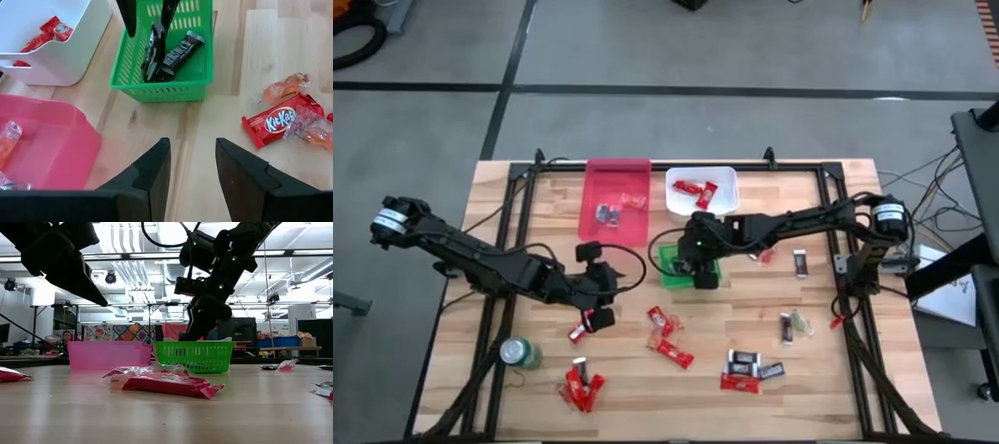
Of the red KitKat near <281, 118> and the pink bin near <24, 146>, which do my fingertips lie closer to?
A) the red KitKat
B) the pink bin
A
